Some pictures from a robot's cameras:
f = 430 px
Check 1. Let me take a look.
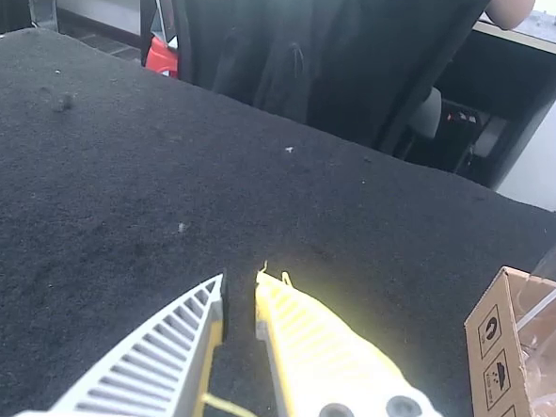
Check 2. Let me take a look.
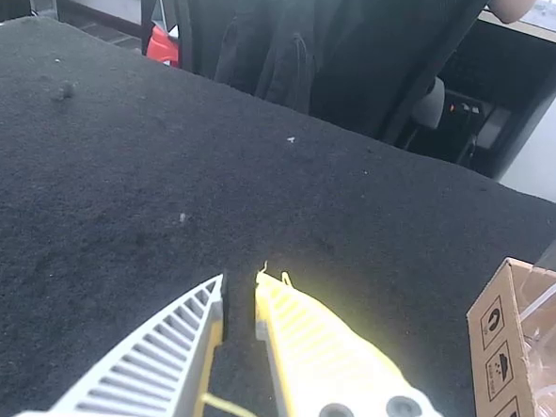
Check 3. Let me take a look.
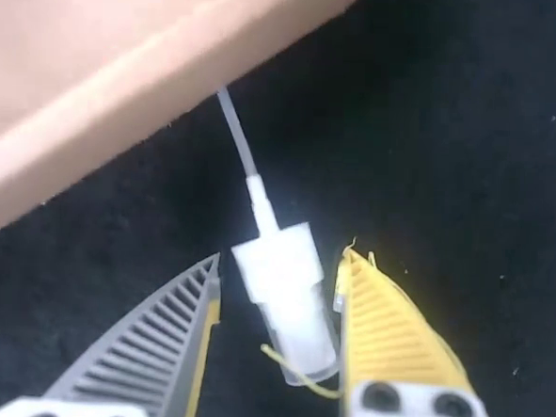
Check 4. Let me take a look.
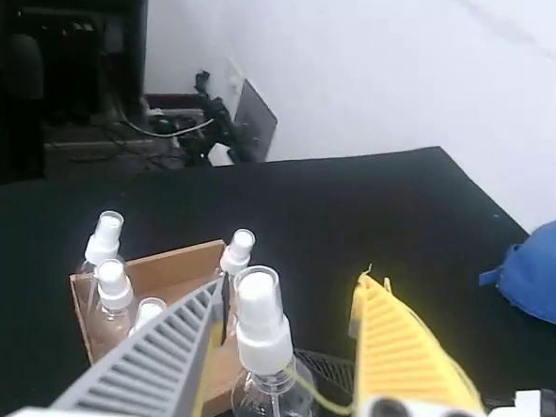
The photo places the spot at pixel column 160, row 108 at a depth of 184.3cm.
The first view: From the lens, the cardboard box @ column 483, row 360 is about 27.0cm away.
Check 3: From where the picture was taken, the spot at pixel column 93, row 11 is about 14.2cm away.
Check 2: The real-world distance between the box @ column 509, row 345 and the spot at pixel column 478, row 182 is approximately 27.1cm.
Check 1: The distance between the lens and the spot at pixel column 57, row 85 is 48.7cm.
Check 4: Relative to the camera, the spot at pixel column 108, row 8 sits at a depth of 153.5cm.
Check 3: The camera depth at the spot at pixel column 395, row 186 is 14.8cm.
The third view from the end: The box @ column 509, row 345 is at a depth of 24.2cm.
